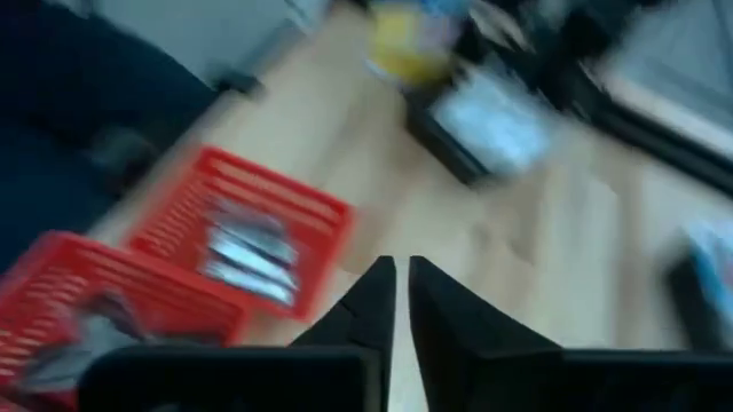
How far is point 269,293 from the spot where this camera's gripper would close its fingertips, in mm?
235

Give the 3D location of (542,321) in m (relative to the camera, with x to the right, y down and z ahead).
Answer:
(0.188, 0.121, 0.396)

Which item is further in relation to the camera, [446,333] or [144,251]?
[144,251]

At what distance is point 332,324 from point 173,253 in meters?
0.31

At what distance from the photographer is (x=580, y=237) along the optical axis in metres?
0.47

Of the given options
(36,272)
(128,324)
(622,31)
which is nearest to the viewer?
(36,272)

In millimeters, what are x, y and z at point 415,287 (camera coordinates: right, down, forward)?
(12, 19, 90)

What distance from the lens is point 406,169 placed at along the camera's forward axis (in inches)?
17.68

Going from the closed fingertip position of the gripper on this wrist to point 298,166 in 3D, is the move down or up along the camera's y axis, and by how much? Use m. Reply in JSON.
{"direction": "up", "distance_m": 0.065}

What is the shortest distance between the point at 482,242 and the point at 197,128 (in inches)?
13.49

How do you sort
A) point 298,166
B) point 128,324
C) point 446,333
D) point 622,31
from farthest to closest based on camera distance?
point 622,31
point 298,166
point 128,324
point 446,333

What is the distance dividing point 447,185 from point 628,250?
0.26 m

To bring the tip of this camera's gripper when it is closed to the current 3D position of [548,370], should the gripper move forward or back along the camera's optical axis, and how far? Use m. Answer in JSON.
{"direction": "back", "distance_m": 0.071}

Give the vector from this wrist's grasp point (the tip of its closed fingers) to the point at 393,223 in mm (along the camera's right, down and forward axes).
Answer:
(18, -1, 299)

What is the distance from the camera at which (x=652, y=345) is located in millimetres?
416

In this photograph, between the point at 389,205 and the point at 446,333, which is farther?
the point at 389,205

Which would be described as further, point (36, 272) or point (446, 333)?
point (36, 272)

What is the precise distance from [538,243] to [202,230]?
1.231 feet

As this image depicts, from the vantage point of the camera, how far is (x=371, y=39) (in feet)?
1.58

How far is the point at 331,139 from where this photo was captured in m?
0.44

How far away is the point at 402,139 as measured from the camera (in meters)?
0.47

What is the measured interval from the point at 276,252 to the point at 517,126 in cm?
29.5

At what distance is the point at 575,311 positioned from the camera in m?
0.41

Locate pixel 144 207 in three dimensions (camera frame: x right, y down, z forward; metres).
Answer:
(-0.208, 0.000, 0.346)

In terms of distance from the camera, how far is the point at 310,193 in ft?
1.13

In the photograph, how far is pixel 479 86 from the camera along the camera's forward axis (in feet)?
1.40

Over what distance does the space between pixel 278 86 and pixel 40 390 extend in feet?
1.20
